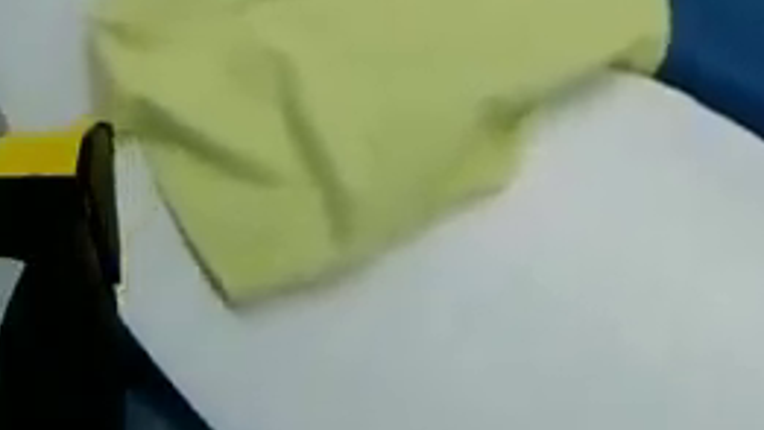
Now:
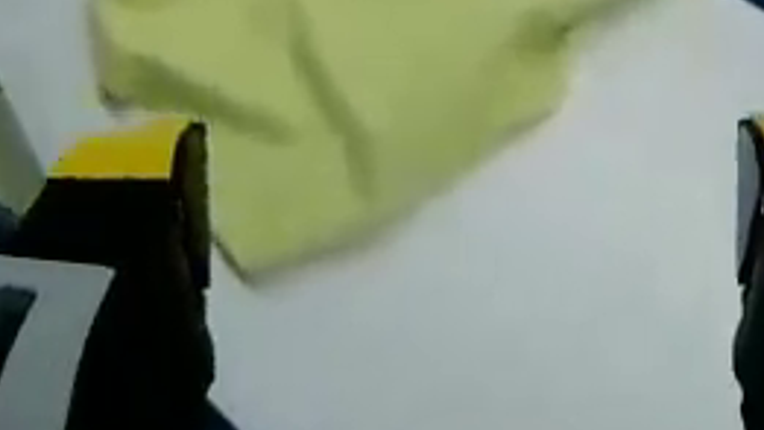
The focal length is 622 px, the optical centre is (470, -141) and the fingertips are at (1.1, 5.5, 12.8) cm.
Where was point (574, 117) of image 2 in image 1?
[526, 192]
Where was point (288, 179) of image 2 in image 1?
[274, 222]
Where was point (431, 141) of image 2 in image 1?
[401, 201]
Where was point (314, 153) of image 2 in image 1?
[296, 200]
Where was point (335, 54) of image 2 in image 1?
[320, 114]
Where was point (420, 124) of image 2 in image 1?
[393, 184]
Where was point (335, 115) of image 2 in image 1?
[318, 170]
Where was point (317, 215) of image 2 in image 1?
[301, 255]
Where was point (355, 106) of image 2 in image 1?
[337, 164]
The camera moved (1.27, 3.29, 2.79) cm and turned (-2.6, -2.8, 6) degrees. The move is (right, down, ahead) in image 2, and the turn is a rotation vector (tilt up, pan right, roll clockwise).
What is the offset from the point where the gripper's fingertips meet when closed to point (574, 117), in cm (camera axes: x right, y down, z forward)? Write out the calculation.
Same point in image 1: (526, 192)
Lens distortion: too large to triangulate
Depth by eye: about 24.0 cm
Right of the camera: about 4.3 cm
Down from the camera: about 10.7 cm
Offset = (right, down, depth) - fingertips = (4.3, 10.7, 24.0) - (1.1, 5.5, 12.8) = (3.2, 5.2, 11.2) cm
Is that point where the fingertips would close? no
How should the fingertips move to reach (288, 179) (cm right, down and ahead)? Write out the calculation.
Same point in image 1: (274, 222)
Lens distortion: too large to triangulate
Depth by eye: about 21.8 cm
Right of the camera: about -7.3 cm
Down from the camera: about 12.9 cm
Offset = (right, down, depth) - fingertips = (-7.3, 12.9, 21.8) - (1.1, 5.5, 12.8) = (-8.4, 7.4, 9.0) cm
Is that point where the fingertips would close? no
